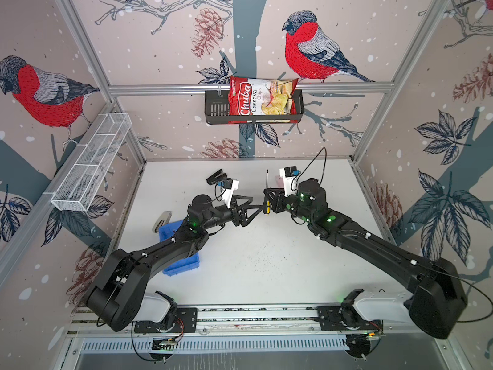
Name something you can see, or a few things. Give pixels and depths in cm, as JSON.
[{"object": "aluminium front rail", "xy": [306, 320], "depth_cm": 75.9}, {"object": "red cassava chips bag", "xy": [247, 96], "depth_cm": 89.3}]
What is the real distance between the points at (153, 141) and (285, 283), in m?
0.924
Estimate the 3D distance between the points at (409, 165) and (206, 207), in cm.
81.6
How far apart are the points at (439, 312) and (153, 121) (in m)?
1.160
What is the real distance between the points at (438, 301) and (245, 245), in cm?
62.0
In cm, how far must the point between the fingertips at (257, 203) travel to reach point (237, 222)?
10.7
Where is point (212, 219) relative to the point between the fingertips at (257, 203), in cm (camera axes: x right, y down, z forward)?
-14.4, 4.5, -6.6
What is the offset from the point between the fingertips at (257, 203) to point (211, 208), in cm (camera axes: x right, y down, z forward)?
-13.9, 0.3, -12.4
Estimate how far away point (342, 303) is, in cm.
68.3
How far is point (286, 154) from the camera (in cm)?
125.8
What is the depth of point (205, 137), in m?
1.175
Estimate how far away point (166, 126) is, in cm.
111.0
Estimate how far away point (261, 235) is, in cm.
94.8
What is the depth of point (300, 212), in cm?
65.0
